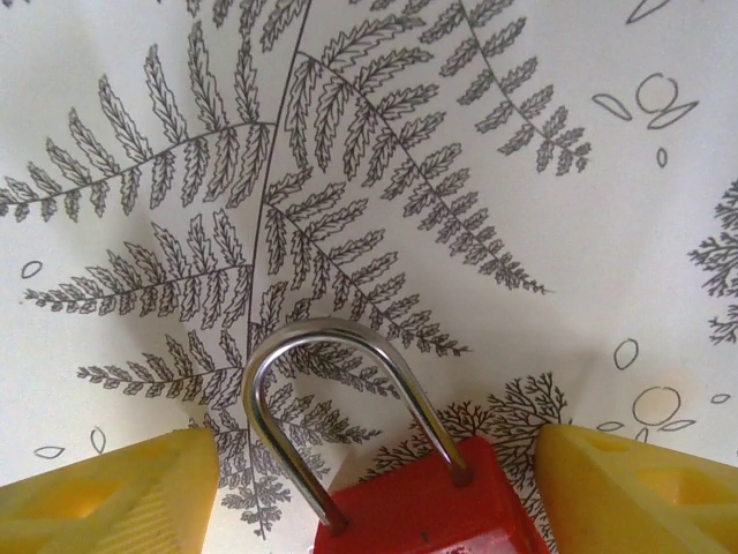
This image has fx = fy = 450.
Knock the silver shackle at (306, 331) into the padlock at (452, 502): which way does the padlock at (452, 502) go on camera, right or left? Right
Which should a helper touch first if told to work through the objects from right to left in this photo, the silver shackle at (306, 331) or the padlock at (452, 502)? The padlock
